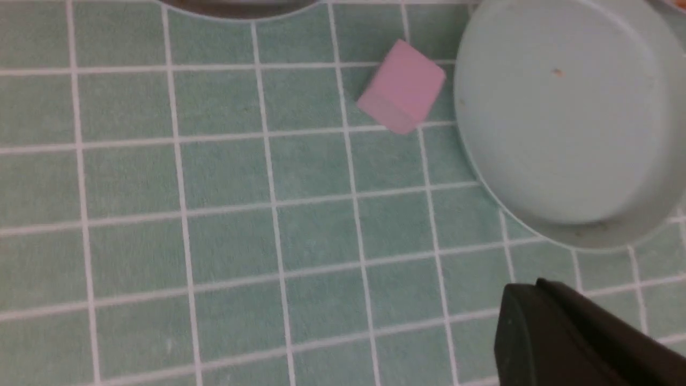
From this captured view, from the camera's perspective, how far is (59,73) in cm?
25.7

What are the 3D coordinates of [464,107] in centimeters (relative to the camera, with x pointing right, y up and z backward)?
(7.8, 6.0, -31.6)

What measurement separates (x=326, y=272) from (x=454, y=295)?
0.273 feet

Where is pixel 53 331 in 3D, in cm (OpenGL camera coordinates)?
(-14.2, -6.5, -23.6)

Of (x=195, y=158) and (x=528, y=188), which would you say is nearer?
(x=195, y=158)

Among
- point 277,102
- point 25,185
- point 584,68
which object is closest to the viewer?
point 25,185

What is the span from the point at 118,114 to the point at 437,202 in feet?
0.63

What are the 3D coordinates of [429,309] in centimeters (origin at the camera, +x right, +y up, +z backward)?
(5.1, -6.7, -29.5)

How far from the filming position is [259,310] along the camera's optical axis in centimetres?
26.6

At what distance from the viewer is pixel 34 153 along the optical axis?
247 millimetres

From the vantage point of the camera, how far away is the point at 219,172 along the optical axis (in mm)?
272

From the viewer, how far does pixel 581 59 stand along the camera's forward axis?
1.168 feet

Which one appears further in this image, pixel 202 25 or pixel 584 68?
pixel 584 68

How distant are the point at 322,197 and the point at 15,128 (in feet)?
0.53

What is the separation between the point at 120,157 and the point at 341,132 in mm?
124

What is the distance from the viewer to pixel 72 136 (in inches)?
9.99

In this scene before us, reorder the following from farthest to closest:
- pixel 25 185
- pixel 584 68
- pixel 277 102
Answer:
1. pixel 584 68
2. pixel 277 102
3. pixel 25 185

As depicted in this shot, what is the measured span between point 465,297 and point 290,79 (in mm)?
172

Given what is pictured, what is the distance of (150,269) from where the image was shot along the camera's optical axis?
25.3 cm

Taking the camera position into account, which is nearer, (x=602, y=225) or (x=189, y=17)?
(x=189, y=17)

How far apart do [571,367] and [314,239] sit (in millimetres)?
204

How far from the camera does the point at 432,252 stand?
11.86 inches

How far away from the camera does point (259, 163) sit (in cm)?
27.9
